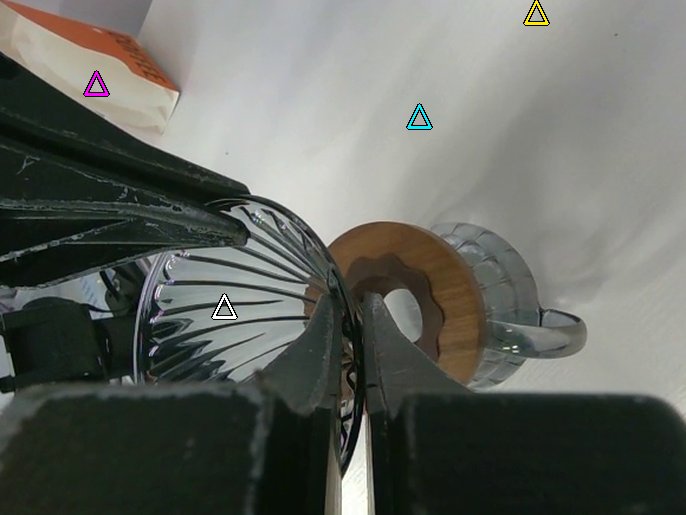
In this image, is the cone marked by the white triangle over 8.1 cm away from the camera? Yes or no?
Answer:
Yes
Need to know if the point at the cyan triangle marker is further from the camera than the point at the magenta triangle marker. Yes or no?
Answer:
No
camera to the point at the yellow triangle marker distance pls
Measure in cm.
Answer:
The camera is 28.0 cm from the point at the yellow triangle marker.
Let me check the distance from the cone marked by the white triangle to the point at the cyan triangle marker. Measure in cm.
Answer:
roughly 21.2 cm
